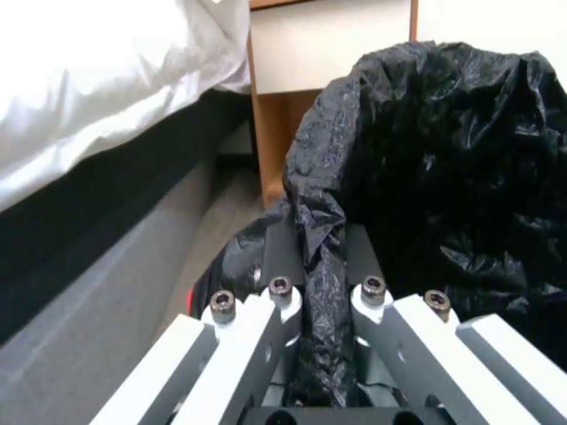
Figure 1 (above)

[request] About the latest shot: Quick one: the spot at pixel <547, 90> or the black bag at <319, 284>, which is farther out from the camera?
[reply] the spot at pixel <547, 90>
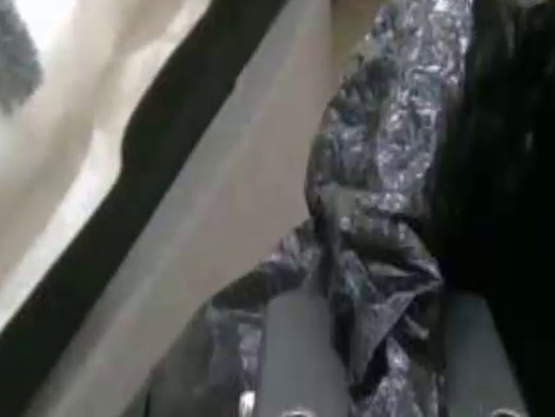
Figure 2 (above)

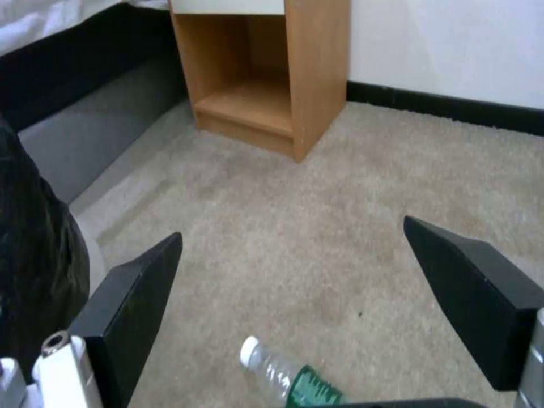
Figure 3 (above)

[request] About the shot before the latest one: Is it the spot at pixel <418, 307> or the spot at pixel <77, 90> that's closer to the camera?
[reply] the spot at pixel <418, 307>
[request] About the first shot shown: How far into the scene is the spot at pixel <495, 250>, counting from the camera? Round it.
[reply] ~0.20 m
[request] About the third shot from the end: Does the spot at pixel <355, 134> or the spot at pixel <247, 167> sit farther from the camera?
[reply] the spot at pixel <247, 167>
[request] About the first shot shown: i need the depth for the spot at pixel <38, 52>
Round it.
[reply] ~0.28 m
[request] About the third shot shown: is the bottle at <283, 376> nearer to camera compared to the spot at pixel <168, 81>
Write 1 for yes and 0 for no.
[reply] 1
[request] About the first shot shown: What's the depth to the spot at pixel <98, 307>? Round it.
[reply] ~0.41 m
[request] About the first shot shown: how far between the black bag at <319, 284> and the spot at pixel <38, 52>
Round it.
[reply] ~0.34 m
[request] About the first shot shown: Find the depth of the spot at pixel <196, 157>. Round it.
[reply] ~0.67 m
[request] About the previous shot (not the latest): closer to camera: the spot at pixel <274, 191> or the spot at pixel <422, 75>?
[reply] the spot at pixel <422, 75>
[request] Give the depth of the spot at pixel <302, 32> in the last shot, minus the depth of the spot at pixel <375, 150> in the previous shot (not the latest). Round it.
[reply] 0.50 m
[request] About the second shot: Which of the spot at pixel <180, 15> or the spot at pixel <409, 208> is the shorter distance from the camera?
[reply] the spot at pixel <409, 208>
